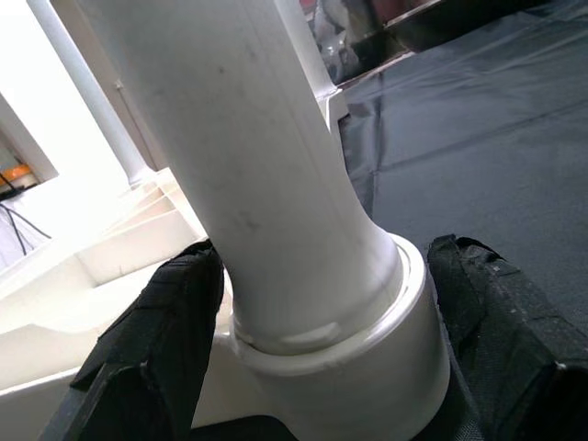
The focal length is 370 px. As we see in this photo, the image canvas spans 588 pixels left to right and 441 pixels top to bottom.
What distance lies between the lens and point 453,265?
0.083m

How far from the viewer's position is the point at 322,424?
0.283 feet

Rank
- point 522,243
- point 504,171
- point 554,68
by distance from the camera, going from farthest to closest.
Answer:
point 554,68
point 504,171
point 522,243

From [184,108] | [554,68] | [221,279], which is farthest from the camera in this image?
[554,68]

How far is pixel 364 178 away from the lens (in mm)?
278

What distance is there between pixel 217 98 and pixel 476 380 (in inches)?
2.94

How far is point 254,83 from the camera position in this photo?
0.219 ft

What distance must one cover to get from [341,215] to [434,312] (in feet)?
0.117

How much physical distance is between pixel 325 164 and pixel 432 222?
0.421 feet

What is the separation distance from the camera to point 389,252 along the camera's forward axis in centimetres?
8.7

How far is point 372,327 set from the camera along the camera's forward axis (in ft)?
0.255

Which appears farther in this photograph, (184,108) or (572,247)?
(572,247)

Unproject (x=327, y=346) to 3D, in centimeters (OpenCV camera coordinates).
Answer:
(0.7, 2.7, 7.8)

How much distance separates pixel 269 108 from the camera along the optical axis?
68 millimetres

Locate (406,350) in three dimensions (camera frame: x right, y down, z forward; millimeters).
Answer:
(25, 29, 81)

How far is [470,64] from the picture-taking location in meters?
0.439

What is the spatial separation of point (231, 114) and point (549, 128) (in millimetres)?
227

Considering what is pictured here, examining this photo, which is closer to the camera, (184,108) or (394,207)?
(184,108)

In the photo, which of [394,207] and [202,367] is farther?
[394,207]

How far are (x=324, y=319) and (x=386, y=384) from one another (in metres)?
0.020

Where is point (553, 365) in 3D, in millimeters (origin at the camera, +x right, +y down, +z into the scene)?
(39, 22, 55)

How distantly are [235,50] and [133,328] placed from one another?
0.053m

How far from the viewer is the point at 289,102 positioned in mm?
70
